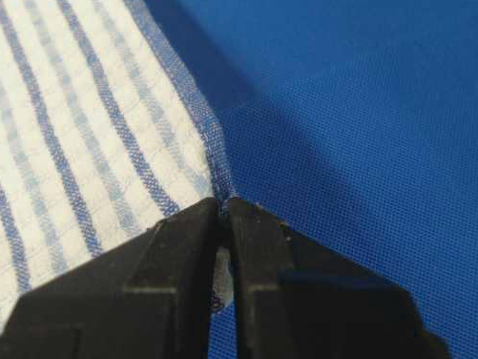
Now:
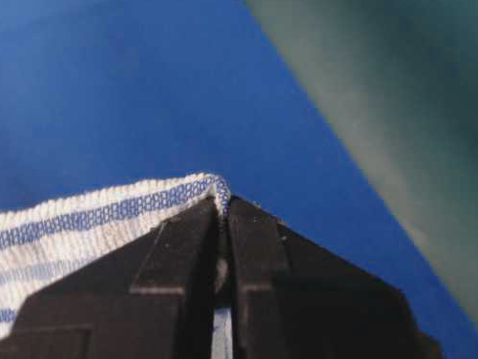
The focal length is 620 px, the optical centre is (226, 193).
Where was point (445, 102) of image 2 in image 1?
out of view
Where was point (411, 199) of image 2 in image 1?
out of view
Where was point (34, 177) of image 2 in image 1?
out of view
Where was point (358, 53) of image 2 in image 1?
out of view
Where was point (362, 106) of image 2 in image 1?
out of view
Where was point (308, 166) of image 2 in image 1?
out of view
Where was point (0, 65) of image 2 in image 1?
out of view
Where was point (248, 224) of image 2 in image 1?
on the gripper
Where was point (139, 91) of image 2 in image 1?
out of view
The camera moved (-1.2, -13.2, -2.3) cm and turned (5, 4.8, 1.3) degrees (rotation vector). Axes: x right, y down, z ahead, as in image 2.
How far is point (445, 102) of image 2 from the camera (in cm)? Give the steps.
Match in image 1: out of view, so can't triangulate
Depth by eye ≈ 34.0 cm
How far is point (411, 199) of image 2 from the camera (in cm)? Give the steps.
Match in image 1: out of view, so can't triangulate
Depth by eye ≈ 34.0 cm
